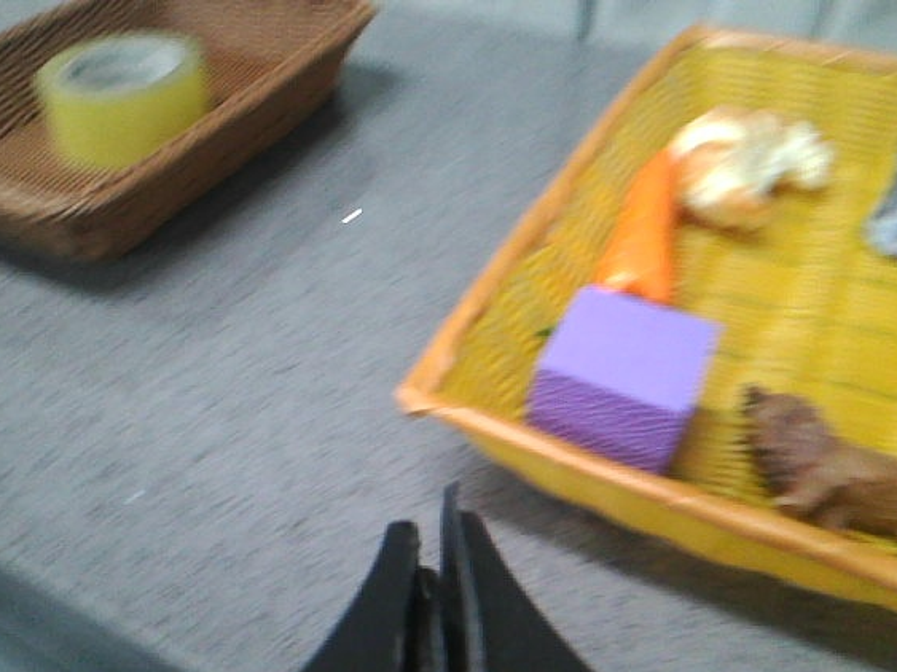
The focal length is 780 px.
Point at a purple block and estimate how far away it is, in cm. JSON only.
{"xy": [623, 362], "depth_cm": 31.3}
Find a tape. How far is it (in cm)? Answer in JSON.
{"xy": [117, 94], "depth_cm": 51.9}
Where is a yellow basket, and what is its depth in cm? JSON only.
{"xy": [829, 322], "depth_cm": 42.6}
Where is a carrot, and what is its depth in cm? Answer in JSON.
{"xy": [634, 266], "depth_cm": 40.5}
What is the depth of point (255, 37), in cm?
68.0
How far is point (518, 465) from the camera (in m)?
0.309
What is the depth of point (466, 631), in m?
0.083
